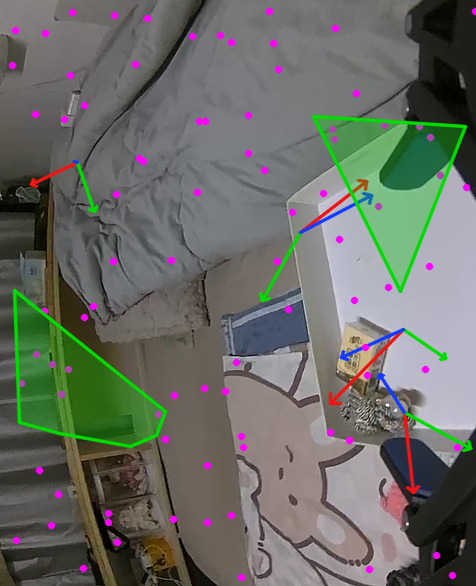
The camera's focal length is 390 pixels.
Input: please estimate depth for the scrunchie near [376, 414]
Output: 39.5 centimetres
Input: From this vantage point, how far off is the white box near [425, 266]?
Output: 36.7 centimetres
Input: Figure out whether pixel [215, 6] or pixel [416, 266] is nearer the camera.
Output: pixel [416, 266]
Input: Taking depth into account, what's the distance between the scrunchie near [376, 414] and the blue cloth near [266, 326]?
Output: 26.9 centimetres
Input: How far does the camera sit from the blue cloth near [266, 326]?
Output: 62.9 centimetres
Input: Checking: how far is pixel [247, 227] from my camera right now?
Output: 59.1 centimetres
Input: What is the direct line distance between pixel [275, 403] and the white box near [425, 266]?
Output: 34.9 centimetres
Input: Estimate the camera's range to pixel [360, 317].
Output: 45.2 centimetres
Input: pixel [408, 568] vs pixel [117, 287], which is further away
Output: pixel [117, 287]
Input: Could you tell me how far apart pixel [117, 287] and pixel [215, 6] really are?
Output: 59.8 centimetres
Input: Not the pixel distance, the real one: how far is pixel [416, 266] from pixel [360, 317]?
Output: 10.3 centimetres
